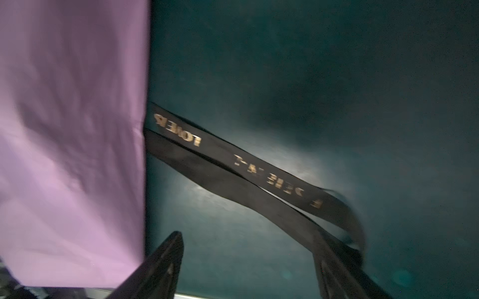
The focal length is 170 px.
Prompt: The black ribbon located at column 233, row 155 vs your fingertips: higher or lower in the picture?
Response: higher

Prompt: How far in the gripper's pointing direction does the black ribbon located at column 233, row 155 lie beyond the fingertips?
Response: 8.9 cm

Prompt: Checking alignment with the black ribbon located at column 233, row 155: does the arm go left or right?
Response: left

